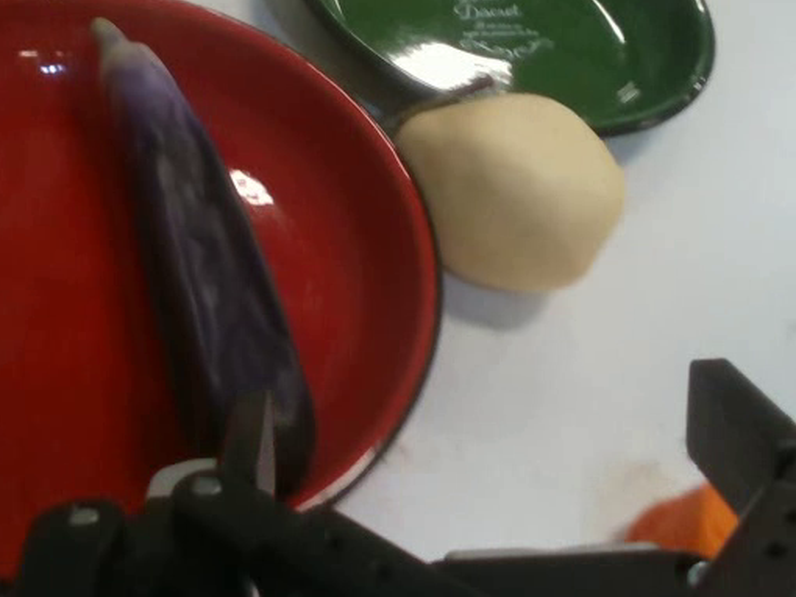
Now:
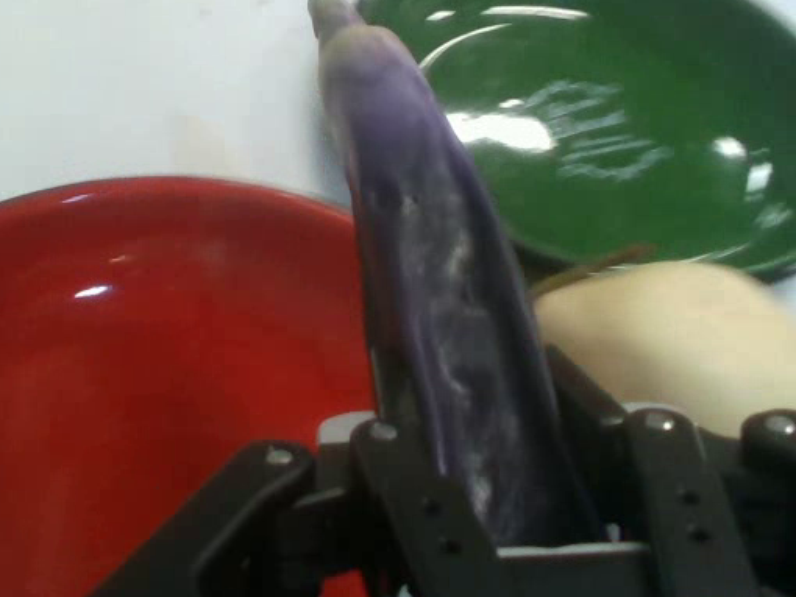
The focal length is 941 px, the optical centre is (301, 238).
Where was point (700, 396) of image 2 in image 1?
[515, 182]
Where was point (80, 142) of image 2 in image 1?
out of view
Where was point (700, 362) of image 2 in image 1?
[519, 157]
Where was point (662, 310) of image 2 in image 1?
[499, 121]
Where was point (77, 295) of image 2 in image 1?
[36, 75]
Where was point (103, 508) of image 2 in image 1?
[43, 229]
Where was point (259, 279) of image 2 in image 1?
[190, 84]
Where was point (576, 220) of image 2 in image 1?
hidden
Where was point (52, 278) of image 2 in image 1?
[17, 57]
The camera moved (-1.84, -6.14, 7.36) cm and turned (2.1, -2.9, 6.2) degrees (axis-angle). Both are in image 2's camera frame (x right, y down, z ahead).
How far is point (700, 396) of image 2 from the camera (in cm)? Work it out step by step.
Same point in image 1: (515, 182)
Lens distortion: small
With the camera's turn undone = (515, 182) rotated by (-2.1, 2.9, -6.2) degrees = (560, 190)
Parallax in y = 190 - 396 = -206 px
Pixels from centre = 190 - 238 = -48 px
Depth = (focal length * move down - pixels from centre * move ahead) / parallax = (941 * (-6.14) - (-48) * 7.36) / (-206) = (-5777.74 - (-353.28)) / (-206) = -5424.46 / (-206) = 26.3 cm
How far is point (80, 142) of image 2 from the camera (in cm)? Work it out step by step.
Same point in image 1: out of view, so can't triangulate
Depth ~ 37.8 cm
